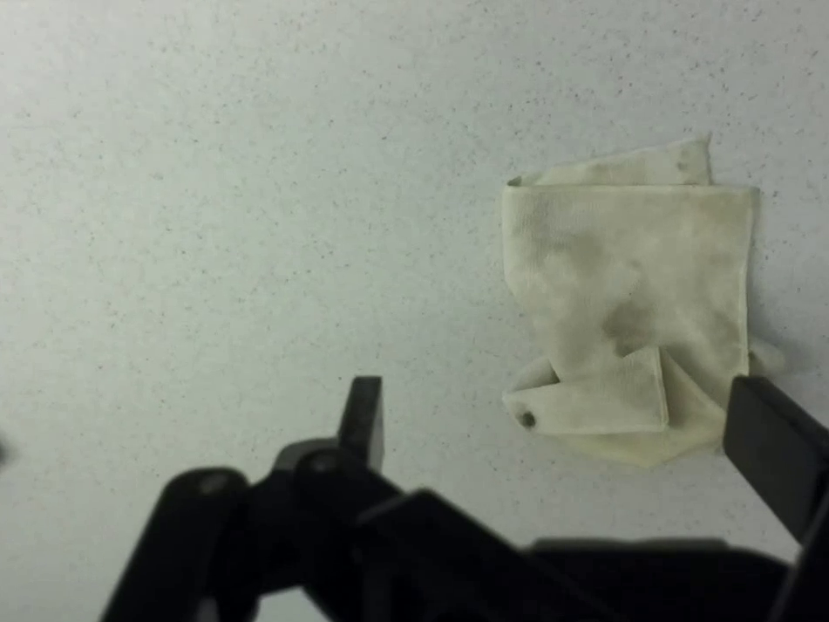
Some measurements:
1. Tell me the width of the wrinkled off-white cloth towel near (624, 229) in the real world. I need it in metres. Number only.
0.15
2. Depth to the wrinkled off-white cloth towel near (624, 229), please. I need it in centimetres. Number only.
40
